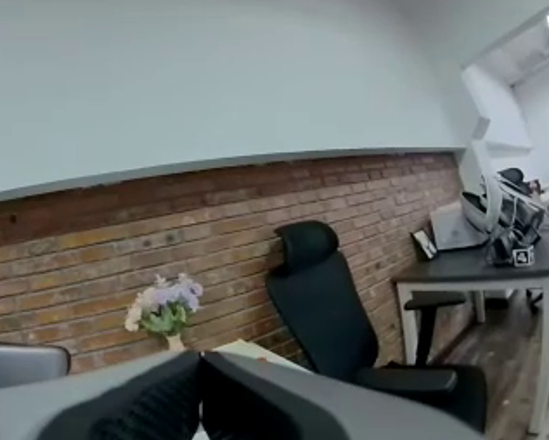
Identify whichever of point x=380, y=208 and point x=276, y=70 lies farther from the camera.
Point x=380, y=208.

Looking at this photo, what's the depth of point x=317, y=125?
1.162 metres.

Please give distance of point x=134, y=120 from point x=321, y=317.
0.948 metres.

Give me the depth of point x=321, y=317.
0.934 metres.

